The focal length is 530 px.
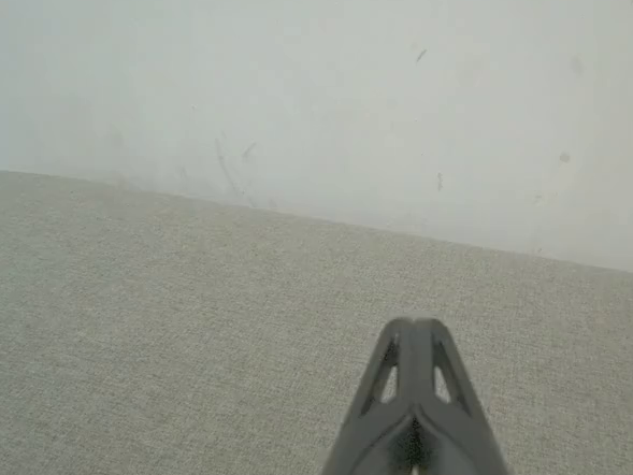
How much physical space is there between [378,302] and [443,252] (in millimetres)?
96

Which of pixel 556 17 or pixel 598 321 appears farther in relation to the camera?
pixel 556 17

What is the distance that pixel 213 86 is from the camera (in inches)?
24.29

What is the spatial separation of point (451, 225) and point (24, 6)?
536 millimetres

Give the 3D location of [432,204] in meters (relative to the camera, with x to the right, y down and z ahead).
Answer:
(0.128, -0.037, 0.582)

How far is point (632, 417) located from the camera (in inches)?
10.04

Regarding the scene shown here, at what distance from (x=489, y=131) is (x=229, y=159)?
1.013ft

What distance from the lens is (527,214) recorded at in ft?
1.775

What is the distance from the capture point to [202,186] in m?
0.699

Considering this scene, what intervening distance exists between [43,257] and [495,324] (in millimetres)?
327

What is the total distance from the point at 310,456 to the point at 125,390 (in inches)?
4.23

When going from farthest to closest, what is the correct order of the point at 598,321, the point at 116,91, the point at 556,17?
the point at 116,91, the point at 556,17, the point at 598,321

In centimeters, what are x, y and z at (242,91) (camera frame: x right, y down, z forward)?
(-7.8, -15.7, 60.7)

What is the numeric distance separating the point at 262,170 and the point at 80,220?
0.734 feet

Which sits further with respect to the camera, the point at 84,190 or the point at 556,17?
the point at 84,190

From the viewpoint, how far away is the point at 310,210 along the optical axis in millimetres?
651

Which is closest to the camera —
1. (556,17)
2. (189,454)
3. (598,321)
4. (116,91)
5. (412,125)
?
(189,454)

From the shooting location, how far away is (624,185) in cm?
48.3

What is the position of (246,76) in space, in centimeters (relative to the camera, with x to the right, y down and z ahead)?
(-7.2, -16.9, 59.4)

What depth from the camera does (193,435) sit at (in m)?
0.266

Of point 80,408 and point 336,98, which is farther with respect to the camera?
point 336,98

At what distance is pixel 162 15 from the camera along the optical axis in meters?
0.597

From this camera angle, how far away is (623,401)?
0.869 ft
